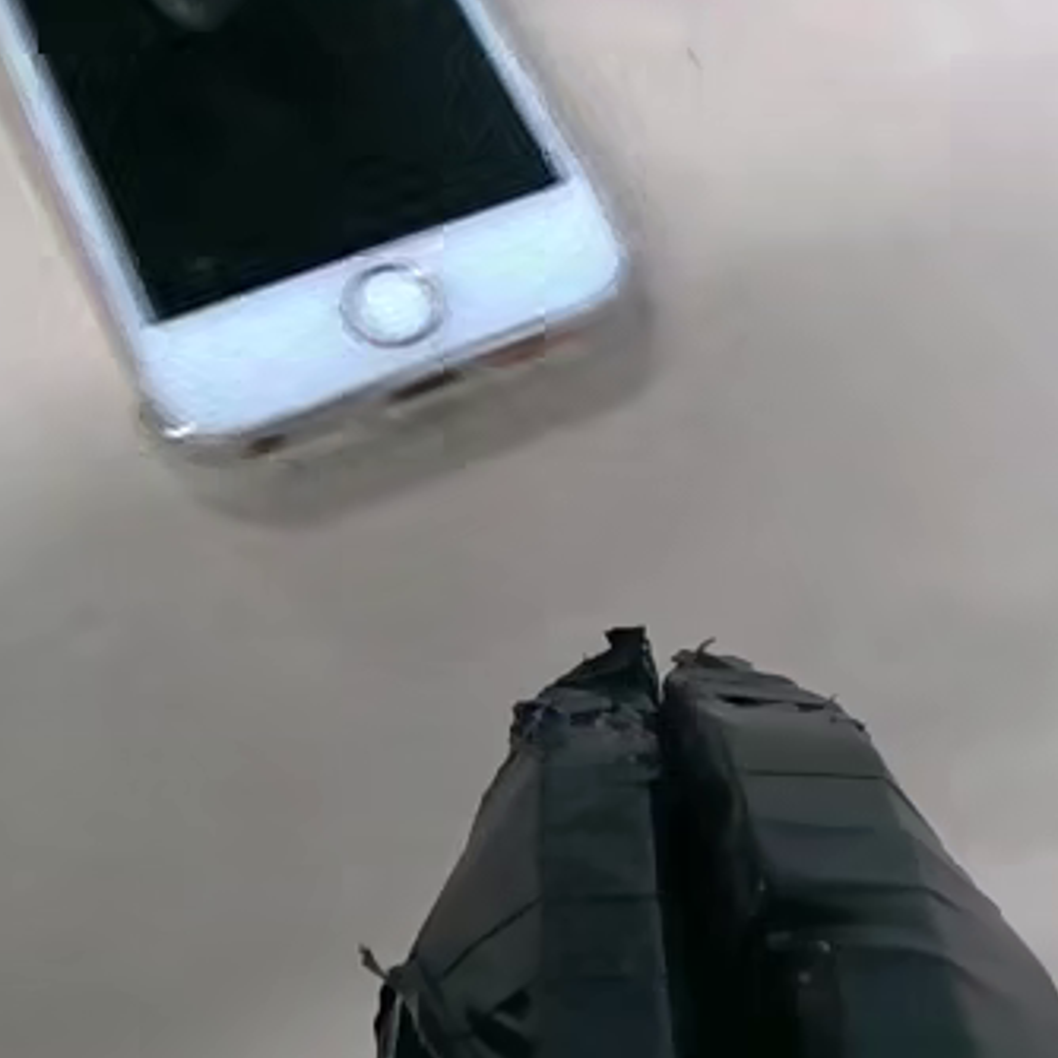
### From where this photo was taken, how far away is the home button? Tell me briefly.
13.5 cm, roughly.

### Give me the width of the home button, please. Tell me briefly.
Approximately 1.0 cm.

